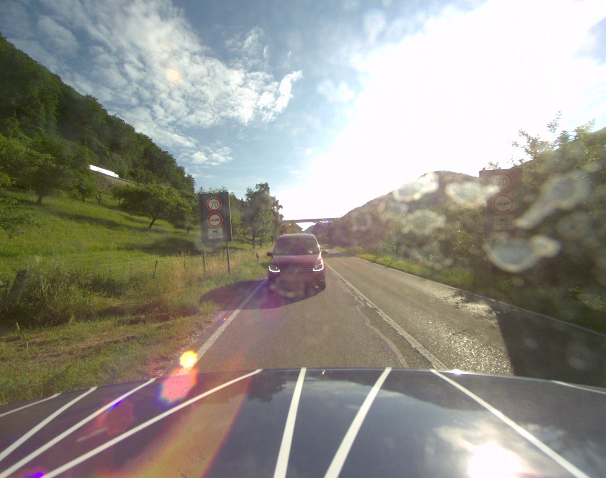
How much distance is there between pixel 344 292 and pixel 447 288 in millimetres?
3262

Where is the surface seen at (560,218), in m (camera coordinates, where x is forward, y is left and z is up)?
(8.36, -8.60, 0.68)

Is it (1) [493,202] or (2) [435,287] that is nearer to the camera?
(1) [493,202]

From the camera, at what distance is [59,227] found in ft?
64.3

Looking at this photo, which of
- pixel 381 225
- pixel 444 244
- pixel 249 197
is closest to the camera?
pixel 444 244

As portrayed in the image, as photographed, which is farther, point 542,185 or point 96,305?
point 542,185

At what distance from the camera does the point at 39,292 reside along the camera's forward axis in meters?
5.63

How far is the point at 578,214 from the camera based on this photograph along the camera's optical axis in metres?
7.87

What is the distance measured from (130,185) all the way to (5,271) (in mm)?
23357

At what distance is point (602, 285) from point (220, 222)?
1179 cm

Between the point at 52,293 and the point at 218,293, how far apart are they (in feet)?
12.2

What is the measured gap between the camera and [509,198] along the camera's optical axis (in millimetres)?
7303

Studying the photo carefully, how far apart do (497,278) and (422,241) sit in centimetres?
937

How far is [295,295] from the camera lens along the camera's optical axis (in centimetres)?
743

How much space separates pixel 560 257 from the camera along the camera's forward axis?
7.01 m

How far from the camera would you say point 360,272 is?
484 inches

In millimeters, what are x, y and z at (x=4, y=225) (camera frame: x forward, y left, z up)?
(8793, 10390, 462)

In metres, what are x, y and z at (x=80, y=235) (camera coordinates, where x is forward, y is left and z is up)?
(19.95, 17.61, 0.29)

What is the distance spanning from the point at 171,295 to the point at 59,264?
11.5m

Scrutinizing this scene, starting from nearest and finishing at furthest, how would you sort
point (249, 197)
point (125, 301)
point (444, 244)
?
1. point (125, 301)
2. point (444, 244)
3. point (249, 197)

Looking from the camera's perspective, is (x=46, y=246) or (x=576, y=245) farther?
(x=46, y=246)

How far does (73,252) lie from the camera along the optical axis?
15287 mm

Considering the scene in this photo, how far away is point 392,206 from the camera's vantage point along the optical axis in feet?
143
